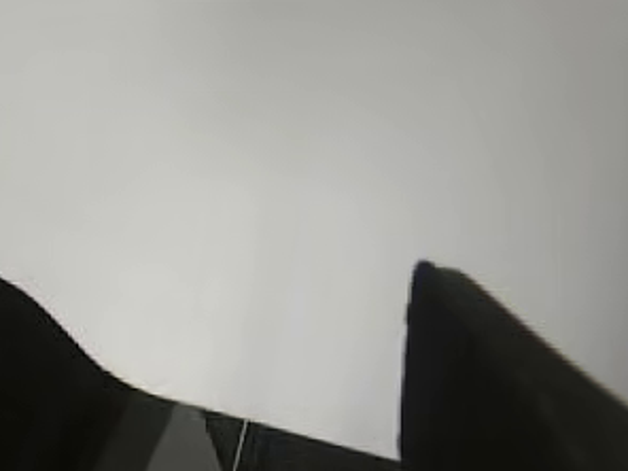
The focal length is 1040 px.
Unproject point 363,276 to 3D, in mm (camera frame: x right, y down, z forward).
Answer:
(15, 13, 334)

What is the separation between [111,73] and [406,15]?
0.306ft

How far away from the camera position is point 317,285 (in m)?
0.334

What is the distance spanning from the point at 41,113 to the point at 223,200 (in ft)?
0.213

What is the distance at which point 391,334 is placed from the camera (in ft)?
1.106

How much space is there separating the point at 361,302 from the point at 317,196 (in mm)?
36

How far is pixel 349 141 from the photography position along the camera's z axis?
326 mm

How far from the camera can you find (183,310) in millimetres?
335

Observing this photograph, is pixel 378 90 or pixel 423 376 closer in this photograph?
pixel 423 376

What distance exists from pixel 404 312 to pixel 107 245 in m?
0.096

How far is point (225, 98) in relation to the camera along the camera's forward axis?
1.061 feet

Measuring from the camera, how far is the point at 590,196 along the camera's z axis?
0.329 m

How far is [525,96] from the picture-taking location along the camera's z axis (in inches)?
12.73

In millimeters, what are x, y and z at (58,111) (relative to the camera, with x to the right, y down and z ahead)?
(-81, -39, 323)

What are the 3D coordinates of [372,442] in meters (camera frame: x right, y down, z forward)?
(0.018, 0.065, 0.343)

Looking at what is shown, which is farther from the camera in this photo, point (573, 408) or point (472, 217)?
point (472, 217)

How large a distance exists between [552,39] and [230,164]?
10.4 cm

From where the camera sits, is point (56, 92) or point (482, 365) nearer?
point (482, 365)

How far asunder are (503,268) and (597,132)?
0.162ft

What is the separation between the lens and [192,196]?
32.9cm

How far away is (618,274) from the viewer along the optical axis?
333 millimetres
